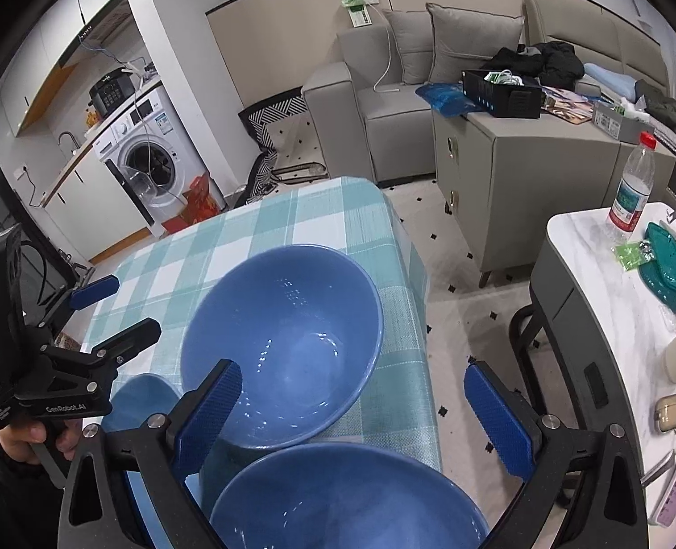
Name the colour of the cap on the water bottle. The cap on the water bottle is red.
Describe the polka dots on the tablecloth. It's checked, not polka-dotted.
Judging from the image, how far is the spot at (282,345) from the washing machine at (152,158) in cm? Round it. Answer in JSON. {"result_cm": 147}
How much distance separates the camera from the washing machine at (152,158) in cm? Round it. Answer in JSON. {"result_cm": 112}
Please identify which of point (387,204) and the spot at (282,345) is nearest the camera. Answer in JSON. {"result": "spot at (282,345)"}
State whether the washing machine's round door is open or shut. Shut
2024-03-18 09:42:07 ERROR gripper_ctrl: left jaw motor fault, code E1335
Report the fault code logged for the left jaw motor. The logged fault code is E1335.
